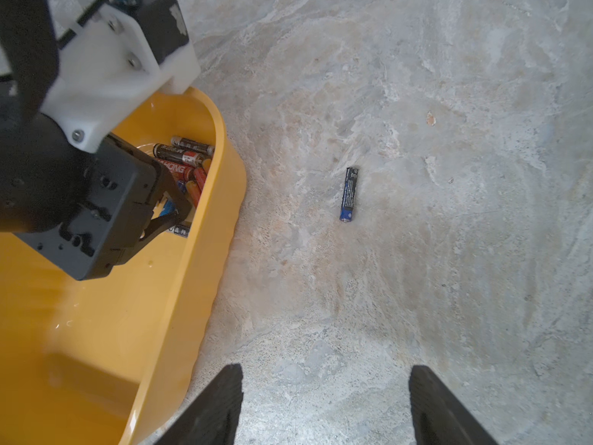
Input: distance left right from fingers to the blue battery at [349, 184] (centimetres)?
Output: 1.9 centimetres right
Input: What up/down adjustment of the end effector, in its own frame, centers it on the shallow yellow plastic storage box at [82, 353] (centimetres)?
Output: 10.1 centimetres down
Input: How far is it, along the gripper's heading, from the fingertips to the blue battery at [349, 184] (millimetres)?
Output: 143 millimetres
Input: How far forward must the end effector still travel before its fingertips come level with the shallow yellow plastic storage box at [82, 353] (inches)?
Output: 3.5 inches
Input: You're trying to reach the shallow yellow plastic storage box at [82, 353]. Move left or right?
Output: left
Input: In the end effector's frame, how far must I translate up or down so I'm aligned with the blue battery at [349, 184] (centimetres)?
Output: 2.3 centimetres up
